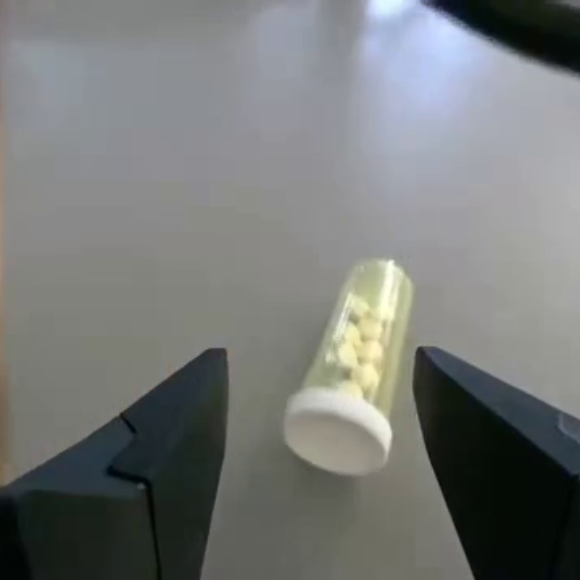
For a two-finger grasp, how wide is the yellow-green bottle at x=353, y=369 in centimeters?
2.4 cm.
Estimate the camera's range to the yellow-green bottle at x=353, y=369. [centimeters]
13.4 cm.
